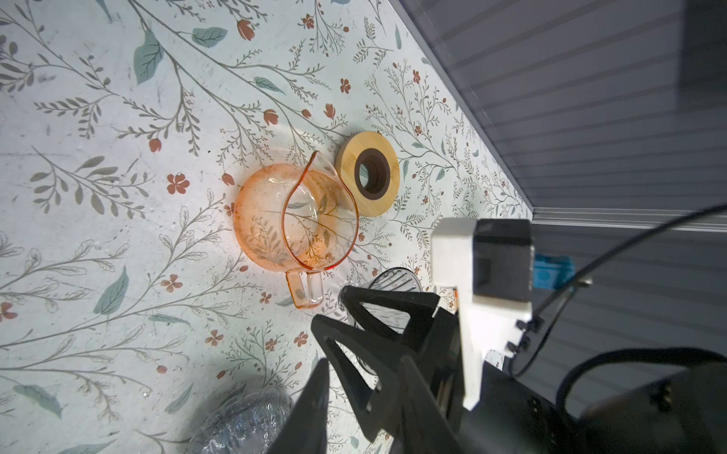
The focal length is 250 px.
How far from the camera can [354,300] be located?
0.215 metres

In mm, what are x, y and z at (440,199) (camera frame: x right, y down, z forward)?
(141, -48, 466)

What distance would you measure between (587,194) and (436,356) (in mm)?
776

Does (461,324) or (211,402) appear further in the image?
(211,402)

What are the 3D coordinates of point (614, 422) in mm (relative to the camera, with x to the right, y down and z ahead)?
(111, 80, 112)

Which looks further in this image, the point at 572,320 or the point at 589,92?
the point at 572,320

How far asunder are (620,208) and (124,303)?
1001 mm

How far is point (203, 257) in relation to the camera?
232mm

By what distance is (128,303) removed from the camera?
0.660ft

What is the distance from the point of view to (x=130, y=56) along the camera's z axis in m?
0.193

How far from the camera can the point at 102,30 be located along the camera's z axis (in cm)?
18.3

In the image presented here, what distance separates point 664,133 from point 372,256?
552 mm

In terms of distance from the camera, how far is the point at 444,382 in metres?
0.145

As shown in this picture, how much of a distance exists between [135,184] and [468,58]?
502 millimetres

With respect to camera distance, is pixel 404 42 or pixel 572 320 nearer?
pixel 404 42

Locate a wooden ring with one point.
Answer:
[345,165]

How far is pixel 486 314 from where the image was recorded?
0.126 metres

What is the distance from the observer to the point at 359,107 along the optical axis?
335mm
